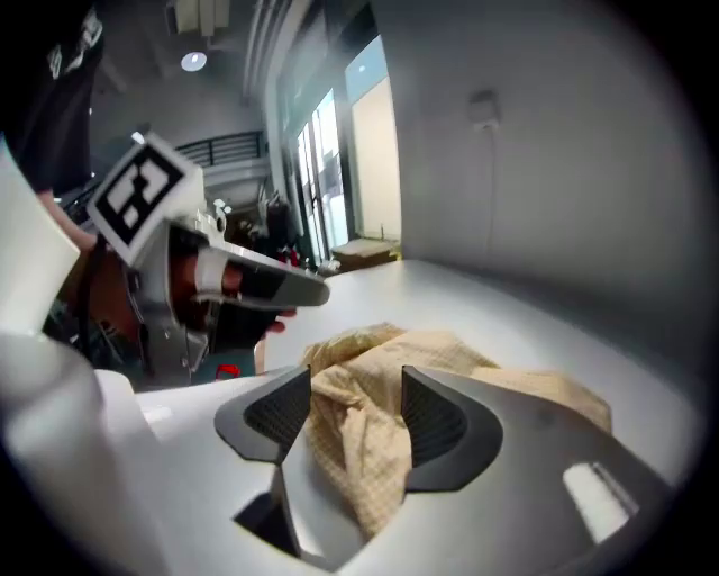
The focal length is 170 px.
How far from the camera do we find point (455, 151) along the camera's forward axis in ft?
1.417

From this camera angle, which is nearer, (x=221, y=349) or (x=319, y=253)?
(x=221, y=349)

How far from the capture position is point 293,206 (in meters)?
2.987

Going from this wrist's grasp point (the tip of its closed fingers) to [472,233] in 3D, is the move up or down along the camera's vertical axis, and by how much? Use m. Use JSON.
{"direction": "up", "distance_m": 0.228}

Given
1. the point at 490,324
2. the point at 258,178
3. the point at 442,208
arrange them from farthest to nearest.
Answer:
1. the point at 258,178
2. the point at 442,208
3. the point at 490,324

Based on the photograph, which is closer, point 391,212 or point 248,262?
point 248,262

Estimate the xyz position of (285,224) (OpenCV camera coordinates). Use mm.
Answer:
(-1343, -1121, 2863)

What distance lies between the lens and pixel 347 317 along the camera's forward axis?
14.68 inches

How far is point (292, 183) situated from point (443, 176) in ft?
10.716

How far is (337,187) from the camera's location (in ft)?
5.402

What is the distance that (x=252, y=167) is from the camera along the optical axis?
294.6 centimetres

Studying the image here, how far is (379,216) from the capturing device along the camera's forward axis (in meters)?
1.313

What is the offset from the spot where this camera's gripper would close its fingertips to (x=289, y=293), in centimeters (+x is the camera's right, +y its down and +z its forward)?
(-4.6, -4.7, 1.6)

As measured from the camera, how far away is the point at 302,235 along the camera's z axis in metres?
3.100

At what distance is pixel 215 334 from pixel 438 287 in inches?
18.65

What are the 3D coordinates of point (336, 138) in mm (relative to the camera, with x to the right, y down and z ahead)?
(-218, -1409, 1320)

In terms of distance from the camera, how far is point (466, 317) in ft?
1.003

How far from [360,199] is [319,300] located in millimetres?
1555

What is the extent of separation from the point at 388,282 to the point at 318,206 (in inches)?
81.03

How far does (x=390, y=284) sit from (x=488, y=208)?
392mm

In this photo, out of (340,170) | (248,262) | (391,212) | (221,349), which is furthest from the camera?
(340,170)

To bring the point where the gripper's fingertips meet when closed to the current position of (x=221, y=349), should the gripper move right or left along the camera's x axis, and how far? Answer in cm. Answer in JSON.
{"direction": "left", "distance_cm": 12.1}

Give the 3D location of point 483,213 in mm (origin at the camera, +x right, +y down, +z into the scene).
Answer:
(393, -229, 440)

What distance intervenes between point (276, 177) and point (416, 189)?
138.36 inches

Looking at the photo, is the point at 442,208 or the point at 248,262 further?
the point at 442,208

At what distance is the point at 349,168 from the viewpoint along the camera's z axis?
4.486 feet

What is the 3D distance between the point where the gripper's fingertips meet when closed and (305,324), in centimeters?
28.7
